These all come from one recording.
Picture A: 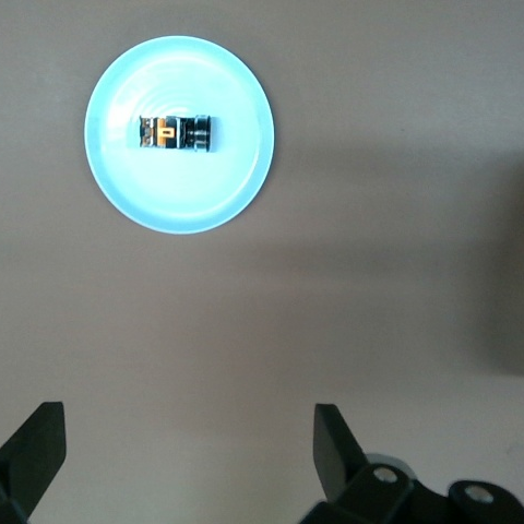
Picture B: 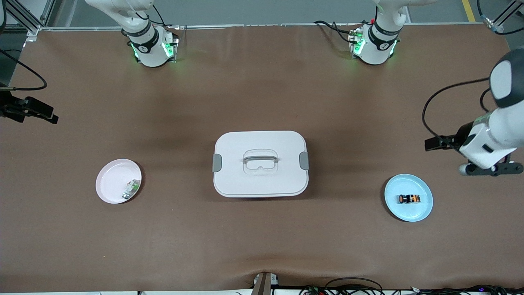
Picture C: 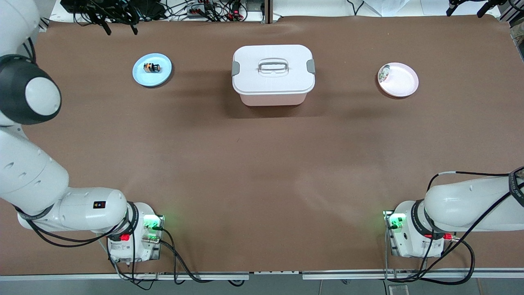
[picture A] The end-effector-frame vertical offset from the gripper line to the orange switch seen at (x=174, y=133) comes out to 6.5in up.
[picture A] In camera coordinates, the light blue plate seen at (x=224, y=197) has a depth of 17.2in.
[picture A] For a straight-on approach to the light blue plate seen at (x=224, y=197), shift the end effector 0.7in to the right and 4.3in up.
